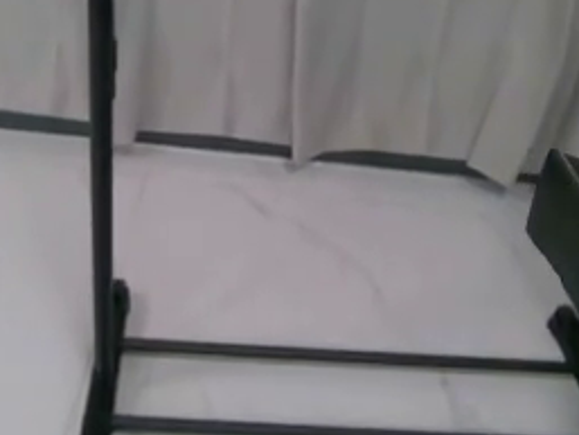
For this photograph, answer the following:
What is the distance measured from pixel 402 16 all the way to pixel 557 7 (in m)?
0.28

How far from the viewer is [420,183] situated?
1.56 meters

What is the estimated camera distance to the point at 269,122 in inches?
60.77

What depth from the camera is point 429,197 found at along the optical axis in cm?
152.3

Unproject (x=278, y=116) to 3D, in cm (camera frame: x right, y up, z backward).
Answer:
(-2.8, 21.1, -153.6)

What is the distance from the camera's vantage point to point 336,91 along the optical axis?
1.51 m

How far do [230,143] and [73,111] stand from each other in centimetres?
34.0

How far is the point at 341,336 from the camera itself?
116.6 cm

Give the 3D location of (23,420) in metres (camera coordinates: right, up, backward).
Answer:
(-0.351, -0.269, -0.935)

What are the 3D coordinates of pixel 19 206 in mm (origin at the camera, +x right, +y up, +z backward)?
(-506, 20, -1318)

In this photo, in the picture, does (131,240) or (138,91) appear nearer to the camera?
(131,240)

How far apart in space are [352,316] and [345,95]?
524 millimetres

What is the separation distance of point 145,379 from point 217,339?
140 millimetres

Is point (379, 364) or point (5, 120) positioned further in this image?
point (5, 120)

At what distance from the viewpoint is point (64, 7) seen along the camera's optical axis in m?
1.40

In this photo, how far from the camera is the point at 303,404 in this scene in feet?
3.40

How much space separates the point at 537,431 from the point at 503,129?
65.8 centimetres

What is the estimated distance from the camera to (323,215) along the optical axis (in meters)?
1.43

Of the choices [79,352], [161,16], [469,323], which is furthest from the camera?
[161,16]

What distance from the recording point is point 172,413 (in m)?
0.99

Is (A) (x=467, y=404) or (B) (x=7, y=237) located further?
(B) (x=7, y=237)

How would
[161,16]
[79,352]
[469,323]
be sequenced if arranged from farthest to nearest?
[161,16], [469,323], [79,352]

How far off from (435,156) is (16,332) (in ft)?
3.08
